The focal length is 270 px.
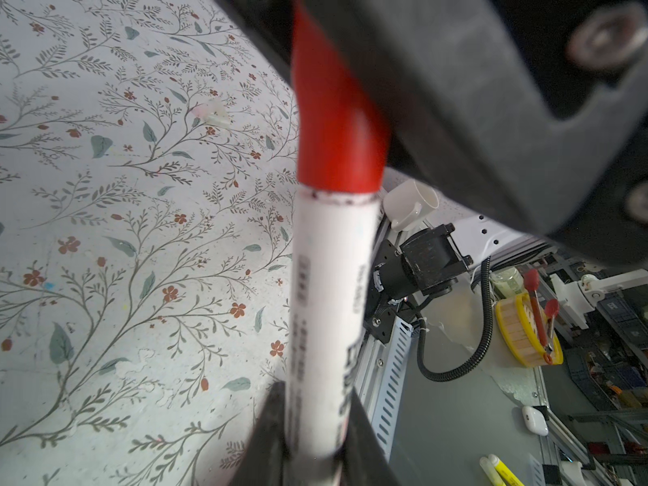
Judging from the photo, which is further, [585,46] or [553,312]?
[553,312]

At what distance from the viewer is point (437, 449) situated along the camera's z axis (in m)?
0.40

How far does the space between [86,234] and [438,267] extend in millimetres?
409

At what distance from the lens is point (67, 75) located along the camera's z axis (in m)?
0.31

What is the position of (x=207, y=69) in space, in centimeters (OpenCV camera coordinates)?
(-20.7, -28.9, 47.5)

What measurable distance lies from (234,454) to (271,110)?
1.693 ft

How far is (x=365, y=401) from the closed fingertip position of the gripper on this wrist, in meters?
0.31

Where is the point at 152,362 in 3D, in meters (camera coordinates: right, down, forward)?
(-0.157, 0.102, 0.245)

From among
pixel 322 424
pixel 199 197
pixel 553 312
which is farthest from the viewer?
pixel 553 312

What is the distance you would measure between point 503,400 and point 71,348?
0.70m

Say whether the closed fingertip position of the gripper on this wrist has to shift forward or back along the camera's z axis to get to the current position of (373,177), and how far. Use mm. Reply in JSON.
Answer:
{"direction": "back", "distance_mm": 50}

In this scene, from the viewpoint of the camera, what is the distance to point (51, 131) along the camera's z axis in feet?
0.91

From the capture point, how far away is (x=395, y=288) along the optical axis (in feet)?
1.48

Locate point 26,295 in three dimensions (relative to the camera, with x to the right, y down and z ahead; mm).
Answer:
(-242, 40, 212)

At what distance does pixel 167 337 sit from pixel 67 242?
0.12 meters

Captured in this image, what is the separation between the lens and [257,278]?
350mm

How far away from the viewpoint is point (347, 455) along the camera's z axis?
0.224 feet

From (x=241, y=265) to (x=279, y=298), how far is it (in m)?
0.06

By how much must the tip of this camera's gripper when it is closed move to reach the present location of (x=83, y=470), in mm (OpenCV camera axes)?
(-170, 105, 98)

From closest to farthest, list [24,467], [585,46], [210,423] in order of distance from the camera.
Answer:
[585,46]
[24,467]
[210,423]

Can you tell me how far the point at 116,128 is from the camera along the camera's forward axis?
322 mm

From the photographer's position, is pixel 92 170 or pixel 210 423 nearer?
pixel 210 423

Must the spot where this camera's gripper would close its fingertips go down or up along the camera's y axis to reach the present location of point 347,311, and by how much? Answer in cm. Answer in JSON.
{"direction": "up", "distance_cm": 3.8}

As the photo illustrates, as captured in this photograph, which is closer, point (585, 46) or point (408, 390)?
point (585, 46)

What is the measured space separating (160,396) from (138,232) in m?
0.16

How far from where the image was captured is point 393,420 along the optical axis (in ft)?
1.24

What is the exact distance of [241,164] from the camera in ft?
1.38
